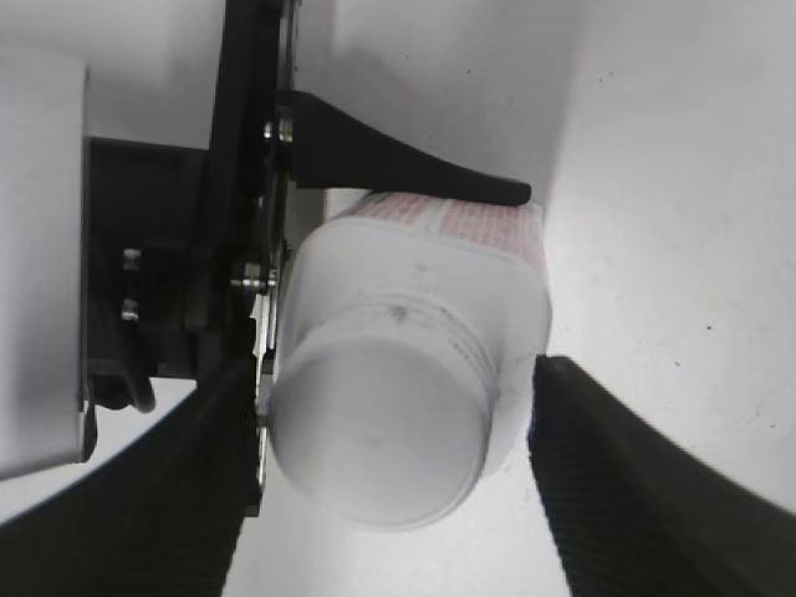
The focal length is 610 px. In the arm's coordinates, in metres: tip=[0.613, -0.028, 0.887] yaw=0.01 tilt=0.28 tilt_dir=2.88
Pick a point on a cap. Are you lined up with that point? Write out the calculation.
Cap: pixel (379, 429)
Going straight down, the gripper lands at: (395, 403)
Error right in the image ≈ 0.002 m
Error up in the image ≈ 0.007 m (measured in the arm's xy plane; from this camera angle, the point appears below the landing spot)
Image right, in the arm's axes = (cos(yaw), sin(yaw)) = (cos(0.01), sin(0.01)) = (1.000, 0.010)
Image up, in the arm's axes = (-sin(yaw), cos(yaw)) = (-0.010, 1.000)
Move = error right * image right + error up * image up = 0.002 * (1.000, 0.010) + 0.007 * (-0.010, 1.000) = (0.002, 0.007) m
Target = tip + move = (0.613, -0.028) + (0.002, 0.007) = (0.615, -0.021) m
Length of the move = sqrt(0.002^2 + 0.007^2) = 0.007 m
Lined up (within 0.02 m)? 0.007 < 0.02, so yes
